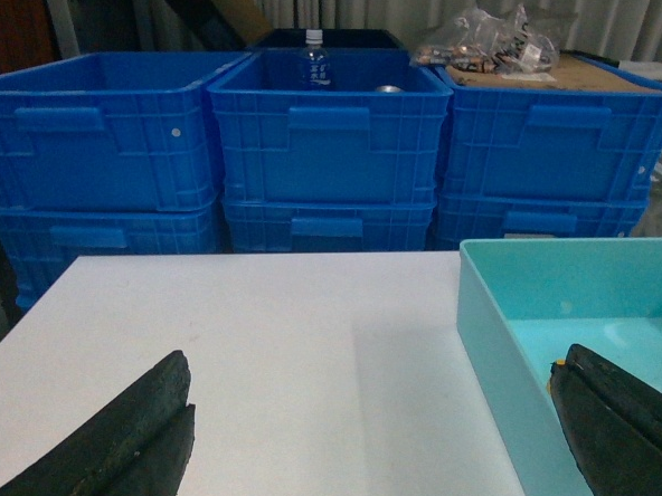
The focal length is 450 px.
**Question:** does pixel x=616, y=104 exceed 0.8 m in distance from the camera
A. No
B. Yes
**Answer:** A

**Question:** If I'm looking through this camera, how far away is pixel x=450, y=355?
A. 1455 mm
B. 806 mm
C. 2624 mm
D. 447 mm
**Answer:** D

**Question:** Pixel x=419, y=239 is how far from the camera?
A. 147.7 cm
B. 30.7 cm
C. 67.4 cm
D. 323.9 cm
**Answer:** C

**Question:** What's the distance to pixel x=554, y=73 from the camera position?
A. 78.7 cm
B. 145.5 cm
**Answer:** A

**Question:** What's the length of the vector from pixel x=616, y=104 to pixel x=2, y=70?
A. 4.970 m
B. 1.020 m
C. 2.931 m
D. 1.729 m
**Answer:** B

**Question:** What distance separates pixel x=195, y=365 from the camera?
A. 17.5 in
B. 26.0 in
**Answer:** A

